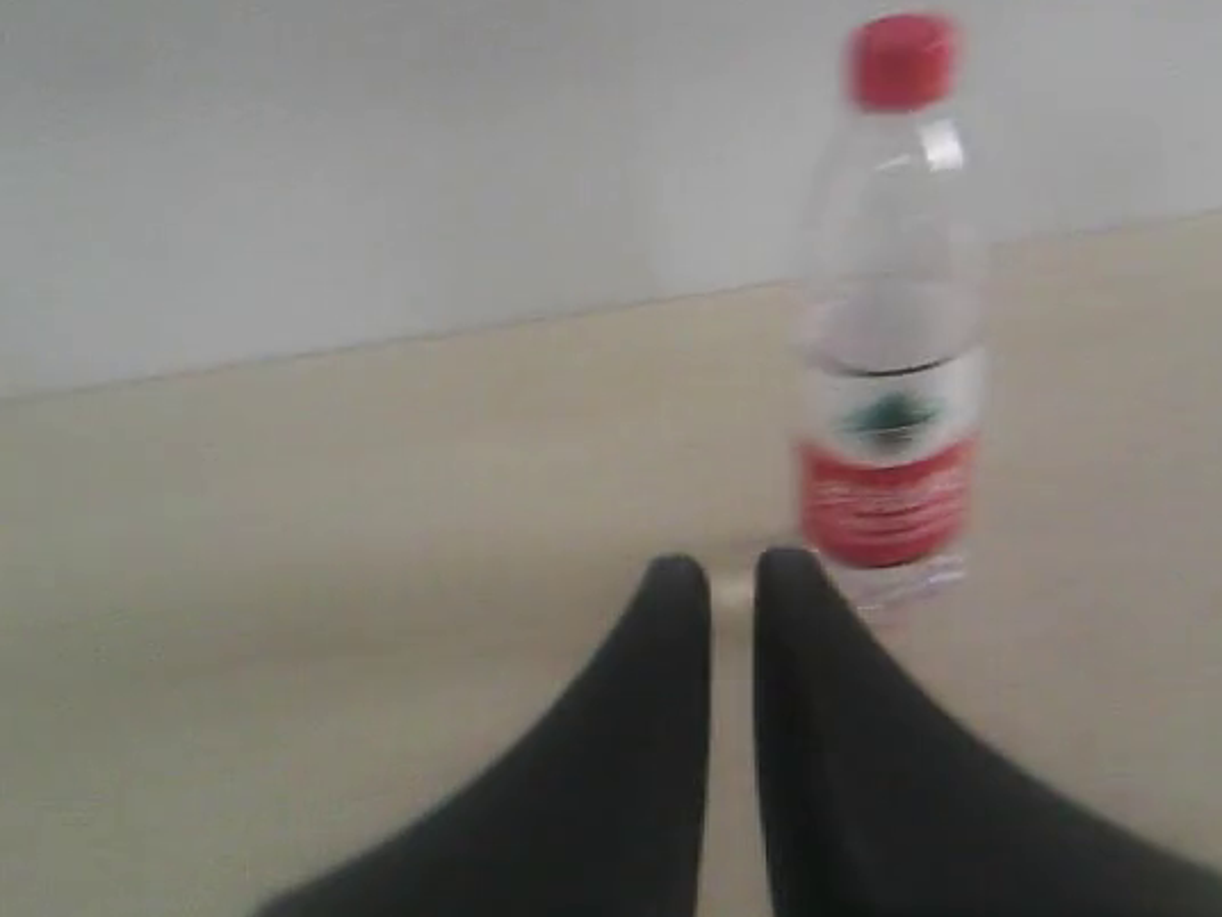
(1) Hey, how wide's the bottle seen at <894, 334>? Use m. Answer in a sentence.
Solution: The bottle seen at <894, 334> measures 0.062 m across.
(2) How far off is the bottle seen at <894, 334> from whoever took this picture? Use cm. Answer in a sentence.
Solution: Looking through the camera, the bottle seen at <894, 334> is about 36.9 cm away.
